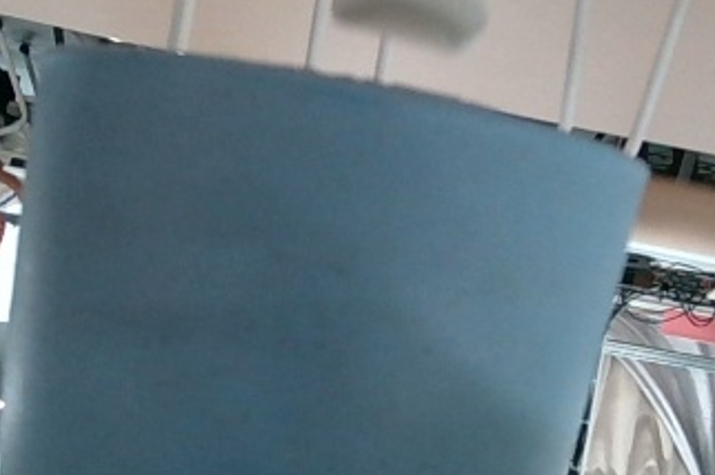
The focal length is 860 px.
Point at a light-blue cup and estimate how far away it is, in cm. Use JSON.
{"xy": [309, 316], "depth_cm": 8.2}
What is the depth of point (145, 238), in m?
0.083
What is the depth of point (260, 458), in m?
0.084
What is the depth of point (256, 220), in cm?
8.0
